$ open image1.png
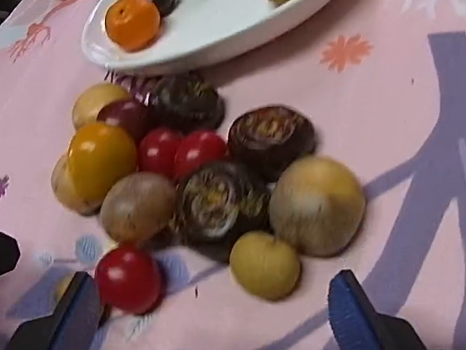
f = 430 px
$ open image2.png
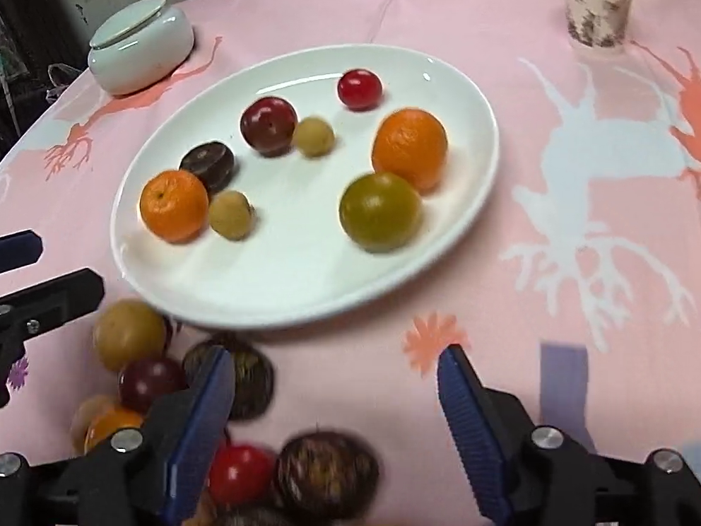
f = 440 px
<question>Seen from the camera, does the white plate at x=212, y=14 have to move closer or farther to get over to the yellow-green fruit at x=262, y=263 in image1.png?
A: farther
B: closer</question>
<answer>B</answer>
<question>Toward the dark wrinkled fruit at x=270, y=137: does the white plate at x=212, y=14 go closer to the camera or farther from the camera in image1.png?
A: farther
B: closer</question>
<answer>B</answer>
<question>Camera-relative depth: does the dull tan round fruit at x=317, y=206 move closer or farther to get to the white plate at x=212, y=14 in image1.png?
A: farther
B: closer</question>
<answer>A</answer>
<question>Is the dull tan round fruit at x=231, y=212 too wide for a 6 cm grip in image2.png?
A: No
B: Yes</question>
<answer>A</answer>
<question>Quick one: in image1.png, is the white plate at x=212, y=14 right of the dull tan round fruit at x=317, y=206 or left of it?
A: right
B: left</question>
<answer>B</answer>
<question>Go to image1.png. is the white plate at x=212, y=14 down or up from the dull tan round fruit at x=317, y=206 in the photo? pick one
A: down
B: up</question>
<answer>B</answer>
